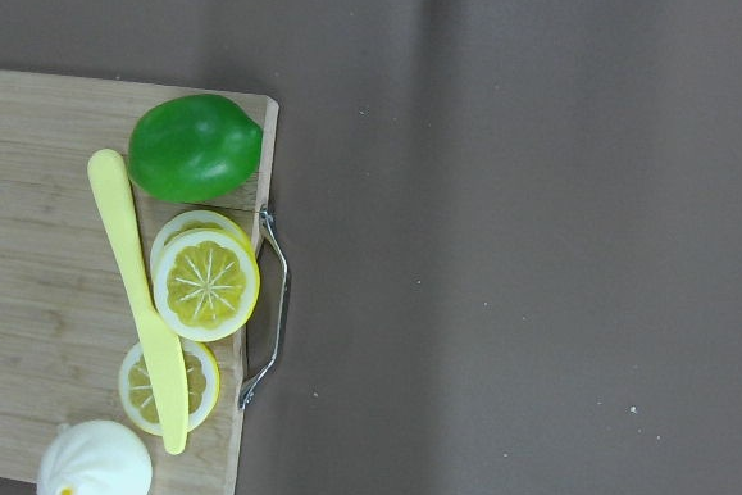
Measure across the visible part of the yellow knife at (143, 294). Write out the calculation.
True size ≈ 16.8 cm
Opposite edges: (103, 150), (185, 440)
Apparent size = √((185 − 103)² + (440 − 150)²) = 301 px
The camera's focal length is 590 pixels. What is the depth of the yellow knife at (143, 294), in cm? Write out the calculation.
Depth = focal length × true size ÷ apparent size = 590 × 16.8 ÷ 301 = 32.9 cm
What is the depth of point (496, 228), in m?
0.33
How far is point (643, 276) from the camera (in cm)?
32.2
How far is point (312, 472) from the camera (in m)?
0.34
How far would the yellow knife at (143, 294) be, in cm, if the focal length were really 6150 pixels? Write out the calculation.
Depth = focal length × true size ÷ apparent size = 6150 × 16.8 ÷ 301 = 343.3 cm
